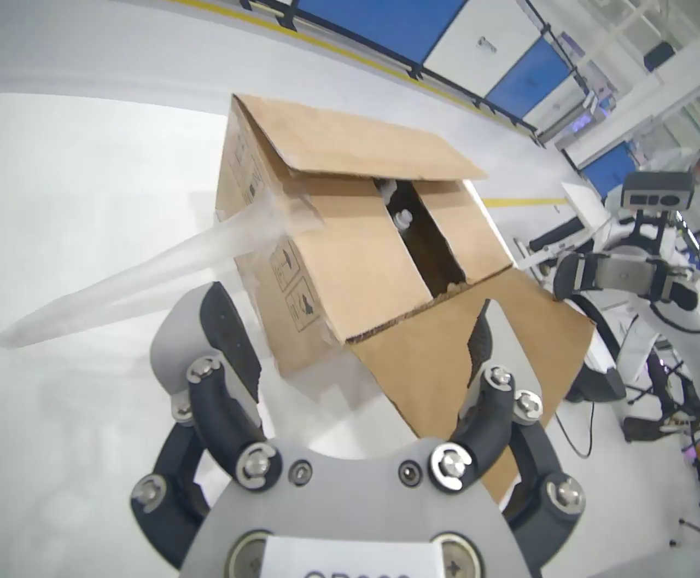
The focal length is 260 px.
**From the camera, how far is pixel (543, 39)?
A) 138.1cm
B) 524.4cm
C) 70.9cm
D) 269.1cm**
D

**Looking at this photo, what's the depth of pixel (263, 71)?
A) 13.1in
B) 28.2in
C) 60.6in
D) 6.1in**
C

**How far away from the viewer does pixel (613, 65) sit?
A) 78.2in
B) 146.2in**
B

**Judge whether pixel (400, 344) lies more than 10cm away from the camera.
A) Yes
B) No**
A

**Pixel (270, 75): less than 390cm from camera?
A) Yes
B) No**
A

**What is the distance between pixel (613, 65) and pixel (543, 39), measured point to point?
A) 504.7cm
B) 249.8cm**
B

